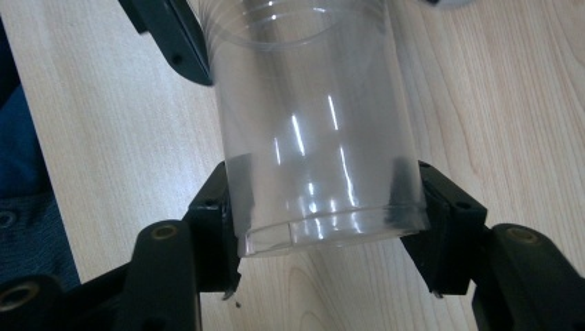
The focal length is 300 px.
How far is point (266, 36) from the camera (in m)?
0.075
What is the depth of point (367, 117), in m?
0.072
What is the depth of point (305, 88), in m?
0.071
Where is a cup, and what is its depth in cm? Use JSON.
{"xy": [311, 117], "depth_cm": 7.0}
